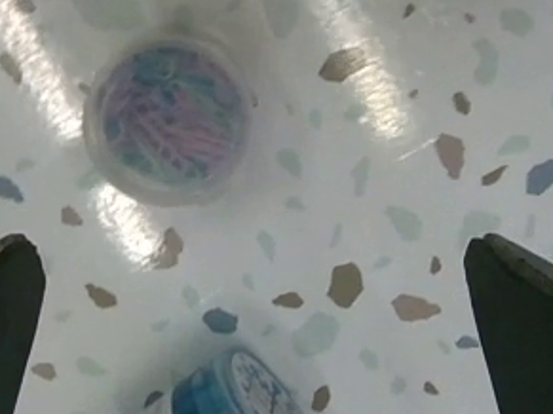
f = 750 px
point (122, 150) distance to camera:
27.6cm
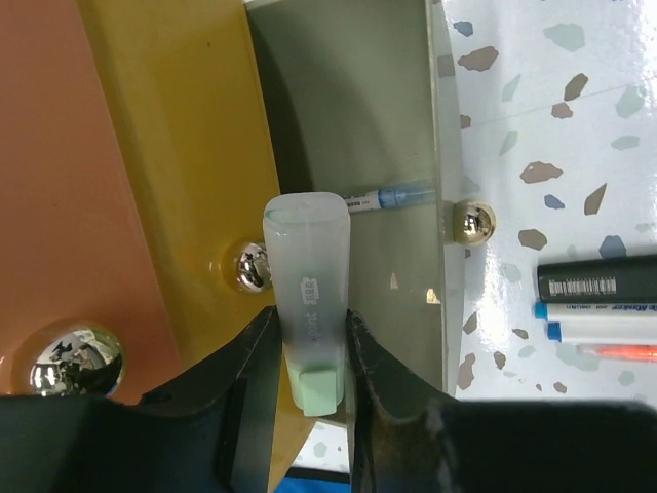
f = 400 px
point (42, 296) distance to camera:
9.6cm
